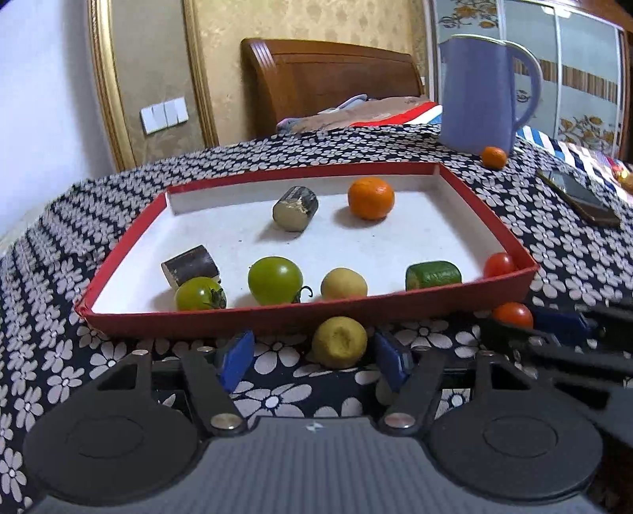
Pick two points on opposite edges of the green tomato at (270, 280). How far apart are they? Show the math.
Actual size ~ 3.5 cm
Endpoints: (248, 280), (302, 280)
Apparent size = 302 - 248 = 54 px
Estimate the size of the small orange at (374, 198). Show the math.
Actual size ~ 4.3 cm
Endpoints: (347, 198), (394, 198)
Apparent size = 394 - 347 = 47 px
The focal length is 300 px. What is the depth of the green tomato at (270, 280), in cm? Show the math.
Distance from the camera = focal length * actual size / apparent size = 300 * 3.5 / 54 = 19.4 cm
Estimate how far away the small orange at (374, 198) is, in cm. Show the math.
Distance from the camera = focal length * actual size / apparent size = 300 * 4.3 / 47 = 27.4 cm
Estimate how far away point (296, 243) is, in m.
0.254
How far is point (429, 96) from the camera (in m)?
2.594
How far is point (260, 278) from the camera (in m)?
0.183
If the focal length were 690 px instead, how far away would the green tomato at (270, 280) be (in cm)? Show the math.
Distance from the camera = focal length * actual size / apparent size = 690 * 3.5 / 54 = 44.7 cm
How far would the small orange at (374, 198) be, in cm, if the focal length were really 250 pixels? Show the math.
Distance from the camera = focal length * actual size / apparent size = 250 * 4.3 / 47 = 22.9 cm
